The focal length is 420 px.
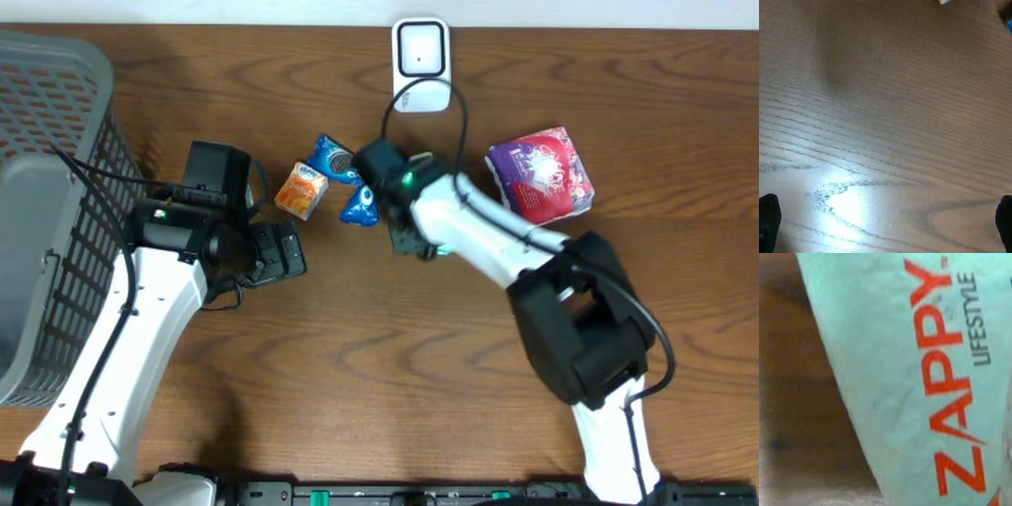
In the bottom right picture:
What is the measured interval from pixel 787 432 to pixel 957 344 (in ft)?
0.154

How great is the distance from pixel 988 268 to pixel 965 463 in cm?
3.7

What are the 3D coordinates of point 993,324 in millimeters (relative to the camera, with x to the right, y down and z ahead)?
(21, -11, 77)

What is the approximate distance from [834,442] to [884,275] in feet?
0.141

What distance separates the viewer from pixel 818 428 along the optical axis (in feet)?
0.330

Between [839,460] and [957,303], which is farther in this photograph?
[839,460]

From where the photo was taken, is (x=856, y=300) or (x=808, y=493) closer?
(x=856, y=300)

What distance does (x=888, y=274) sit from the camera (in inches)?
3.08

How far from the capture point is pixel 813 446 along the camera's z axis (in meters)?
0.101

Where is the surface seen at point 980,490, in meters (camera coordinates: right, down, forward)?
(0.016, 0.019, 0.070)

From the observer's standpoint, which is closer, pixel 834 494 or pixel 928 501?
pixel 928 501

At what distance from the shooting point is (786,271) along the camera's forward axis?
3.65 inches

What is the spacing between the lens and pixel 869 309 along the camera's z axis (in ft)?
0.258

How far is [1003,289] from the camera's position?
3.07 inches

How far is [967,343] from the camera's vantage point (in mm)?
75

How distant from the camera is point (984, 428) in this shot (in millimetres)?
73

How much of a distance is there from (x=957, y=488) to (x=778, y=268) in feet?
0.193

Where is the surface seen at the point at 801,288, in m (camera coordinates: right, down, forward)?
(-0.017, -0.020, 0.094)

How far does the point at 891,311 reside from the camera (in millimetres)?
78

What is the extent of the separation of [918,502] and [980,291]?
4.0 cm
